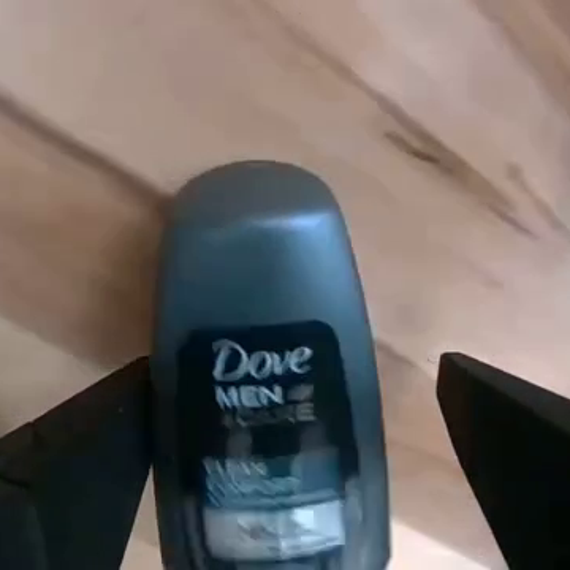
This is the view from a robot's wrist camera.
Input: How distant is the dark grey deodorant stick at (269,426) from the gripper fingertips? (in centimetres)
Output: 2.9 centimetres.
